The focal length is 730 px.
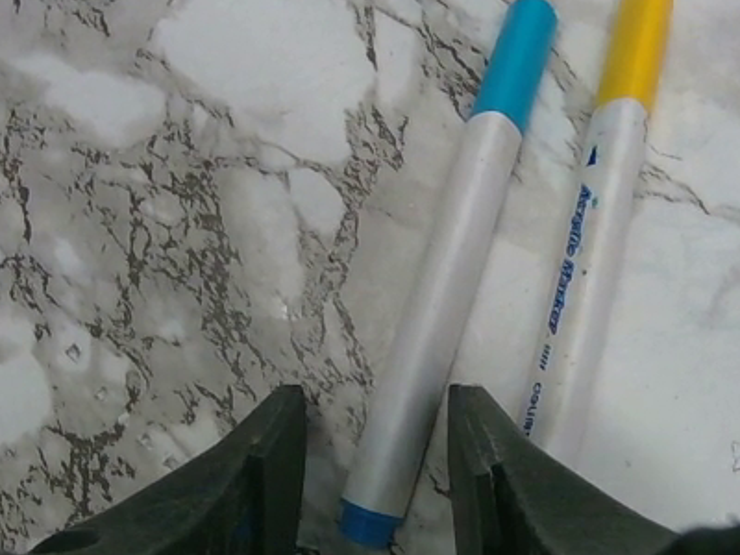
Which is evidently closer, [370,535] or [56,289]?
[370,535]

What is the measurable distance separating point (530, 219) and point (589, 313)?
0.090 ft

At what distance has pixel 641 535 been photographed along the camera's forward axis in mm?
72

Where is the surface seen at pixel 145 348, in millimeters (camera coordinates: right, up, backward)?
(-49, -16, -162)

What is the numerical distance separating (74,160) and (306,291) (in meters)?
0.065

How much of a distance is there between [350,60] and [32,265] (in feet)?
0.286

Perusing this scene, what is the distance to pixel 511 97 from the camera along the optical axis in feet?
0.517

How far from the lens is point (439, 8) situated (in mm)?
176

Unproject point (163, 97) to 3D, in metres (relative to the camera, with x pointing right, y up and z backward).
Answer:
(-0.049, 0.043, -0.177)

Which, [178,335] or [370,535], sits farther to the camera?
[178,335]

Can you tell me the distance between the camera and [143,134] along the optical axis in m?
0.175

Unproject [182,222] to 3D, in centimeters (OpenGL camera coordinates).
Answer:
(-4.2, 1.2, -16.9)

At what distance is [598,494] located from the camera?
8.7 cm

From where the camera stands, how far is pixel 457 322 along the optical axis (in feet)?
0.499

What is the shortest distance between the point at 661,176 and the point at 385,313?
0.069 meters

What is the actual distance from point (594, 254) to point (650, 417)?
1.41 inches

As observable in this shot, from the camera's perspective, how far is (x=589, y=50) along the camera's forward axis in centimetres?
16.9

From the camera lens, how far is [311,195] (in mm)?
167

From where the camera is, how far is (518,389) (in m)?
0.152

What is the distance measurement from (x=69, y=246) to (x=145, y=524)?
4.15 inches
